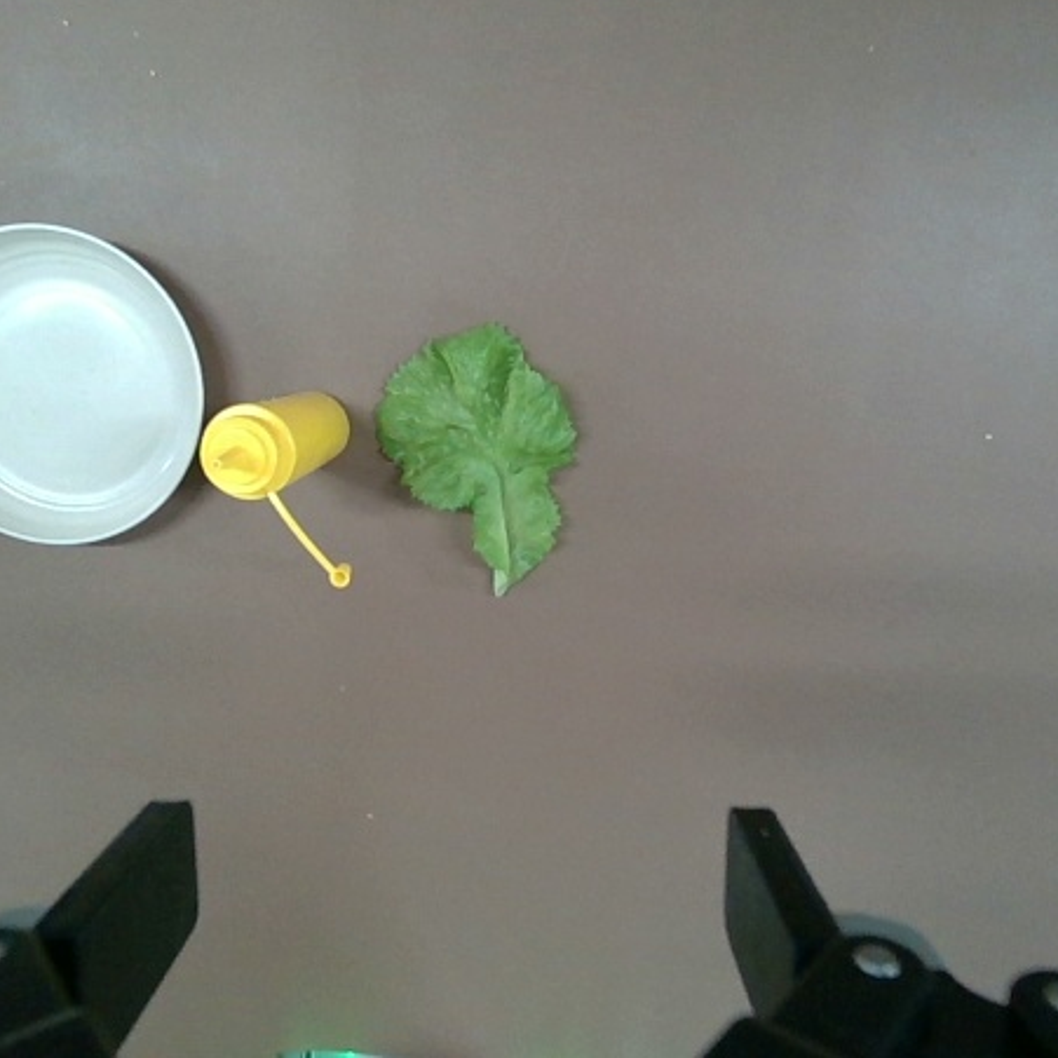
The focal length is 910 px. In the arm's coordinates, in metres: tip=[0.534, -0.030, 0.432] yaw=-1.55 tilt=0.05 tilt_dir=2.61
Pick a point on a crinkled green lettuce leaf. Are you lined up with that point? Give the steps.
Crinkled green lettuce leaf: at (482, 435)
Where the gripper would land: (522, 489)
Gap right in the picture ≈ -0.025 m
Gap up in the picture ≈ 0.035 m
Picture right, in the arm's axes = (cos(yaw), sin(yaw)) = (cos(-1.55), sin(-1.55)) = (0.021, -1.000)
Picture up, in the arm's axes = (-sin(yaw), cos(yaw)) = (1.000, 0.021)
Move = gap right × picture right + gap up × picture up = -0.025 × (0.021, -1.000) + 0.035 × (1.000, 0.021) = (0.034, 0.026) m
New position = tip + move = (0.534, -0.030) + (0.034, 0.026) = (0.568, -0.004) m
Distance to move = √(0.034² + 0.026²) = 0.043 m
Lined up (within 0.02 m)? 0.043 ≥ 0.02, so no
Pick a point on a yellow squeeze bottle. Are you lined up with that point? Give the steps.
Yellow squeeze bottle: at (270, 451)
Where the gripper would land: (522, 489)
Gap right in the picture ≈ -0.117 m
Gap up in the picture ≈ 0.039 m
Picture right, in the arm's axes = (cos(yaw), sin(yaw)) = (cos(-1.55), sin(-1.55)) = (0.021, -1.000)
Picture up, in the arm's axes = (-sin(yaw), cos(yaw)) = (1.000, 0.021)
Move = gap right × picture right + gap up × picture up = -0.117 × (0.021, -1.000) + 0.039 × (1.000, 0.021) = (0.037, 0.118) m
New position = tip + move = (0.534, -0.030) + (0.037, 0.118) = (0.571, 0.088) m
Distance to move = √(0.037² + 0.118²) = 0.124 m
Lined up (within 0.02 m)? 0.124 ≥ 0.02, so no
